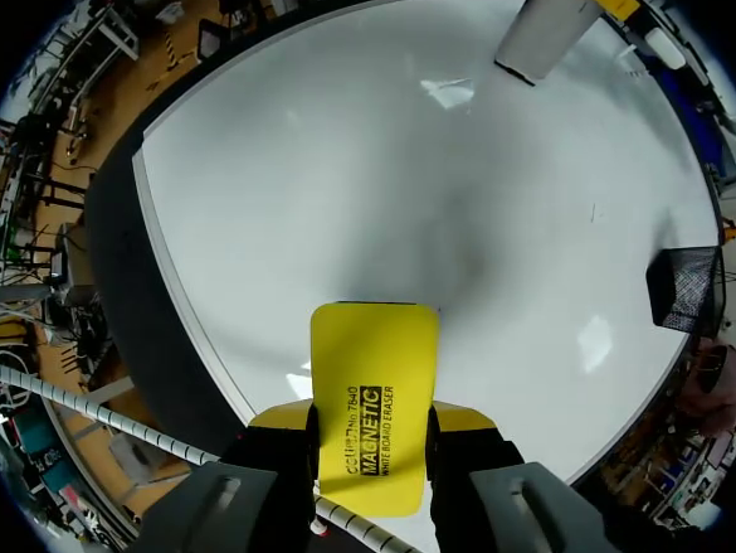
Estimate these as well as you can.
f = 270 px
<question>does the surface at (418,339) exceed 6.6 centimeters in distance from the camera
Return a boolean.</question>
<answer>true</answer>
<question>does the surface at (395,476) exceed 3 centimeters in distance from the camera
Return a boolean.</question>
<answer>true</answer>
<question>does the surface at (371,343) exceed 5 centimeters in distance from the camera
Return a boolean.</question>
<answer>true</answer>
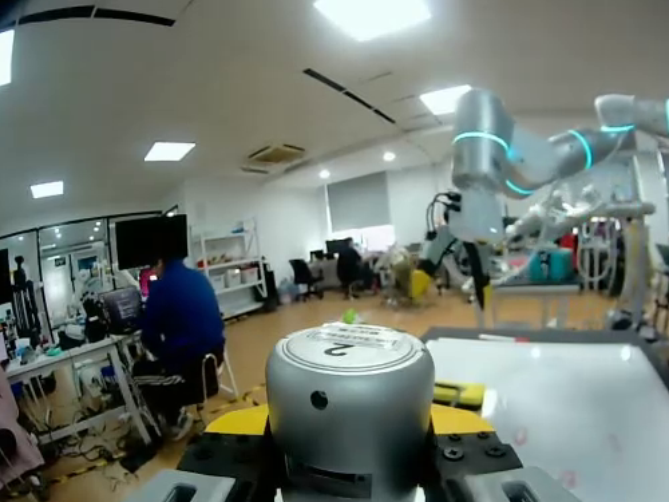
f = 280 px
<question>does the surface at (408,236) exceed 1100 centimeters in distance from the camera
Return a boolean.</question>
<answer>false</answer>
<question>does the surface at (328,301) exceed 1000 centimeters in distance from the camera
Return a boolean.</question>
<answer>false</answer>
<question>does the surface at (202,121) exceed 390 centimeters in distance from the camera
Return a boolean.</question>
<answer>false</answer>
